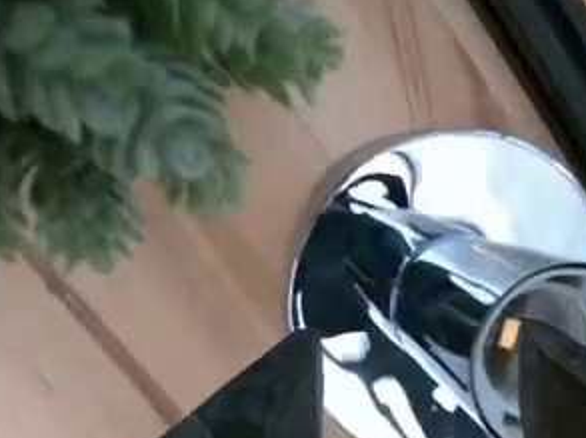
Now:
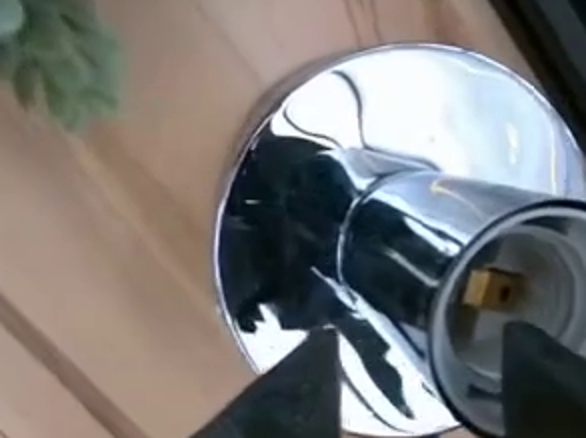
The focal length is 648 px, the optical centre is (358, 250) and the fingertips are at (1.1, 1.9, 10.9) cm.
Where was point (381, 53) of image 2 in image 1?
[434, 137]
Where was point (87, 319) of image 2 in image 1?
[180, 357]
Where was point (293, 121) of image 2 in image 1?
[356, 190]
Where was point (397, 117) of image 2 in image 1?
[445, 189]
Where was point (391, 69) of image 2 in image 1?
[442, 150]
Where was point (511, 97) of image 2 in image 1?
[543, 175]
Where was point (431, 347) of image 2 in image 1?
[472, 381]
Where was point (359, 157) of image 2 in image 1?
[411, 220]
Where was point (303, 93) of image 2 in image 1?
[366, 168]
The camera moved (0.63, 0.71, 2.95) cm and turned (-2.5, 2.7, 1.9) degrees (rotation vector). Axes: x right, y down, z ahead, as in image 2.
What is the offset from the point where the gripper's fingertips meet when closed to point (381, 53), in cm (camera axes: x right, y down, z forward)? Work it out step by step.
Match in image 1: (434, 137)
Lens distortion: small
Corrected for the turn = (434, 137) rotated by (2.5, -2.7, -1.9) degrees = (399, 106)
Shift in y = 106 - 53 = 53 px
Pixels from centre = 106 - 250 = -144 px
Depth = (focal length * move down - pixels from centre * move ahead) / shift = (648 * 0.71 - (-144) * 2.95) / 53 = (460.08 - (-424.8)) / 53 = 884.88 / 53 = 16.7 cm
Right of the camera = (x - centre x) * depth / focal length = (381 - 358) * 16.7 / 648 = 0.6 cm
Down from the camera = (y - centre y) * depth / focal length = (53 - 250) * 16.7 / 648 = -5.1 cm
From the fingertips = (right, down, depth) - fingertips = (0.6, -5.1, 16.7) - (1.1, 1.9, 10.9) = (-0.5, -7.0, 5.8) cm
Would the fingertips close on that exact spot? no
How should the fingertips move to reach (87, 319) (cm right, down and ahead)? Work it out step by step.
Match in image 1: (180, 357)
Lens distortion: small
Corrected for the turn = (180, 357) rotated by (2.5, -2.7, -1.9) degrees = (151, 336)
Shift in x = 151 - 87 = 64 px
Pixels from centre = 151 - 358 = -207 px
Depth = (focal length * move right - pixels from centre * move ahead) / shift = (648 * 0.63 - (-207) * 2.95) / 64 = (408.24 - (-610.65)) / 64 = 1018.89 / 64 = 15.9 cm
Right of the camera = (x - centre x) * depth / focal length = (87 - 358) * 15.9 / 648 = -6.6 cm
Down from the camera = (y - centre y) * depth / focal length = (319 - 250) * 15.9 / 648 = 1.7 cm
From the fingertips = (right, down, depth) - fingertips = (-6.6, 1.7, 15.9) - (1.1, 1.9, 10.9) = (-7.7, -0.2, 5.0) cm
Would the fingertips close on that exact spot? no
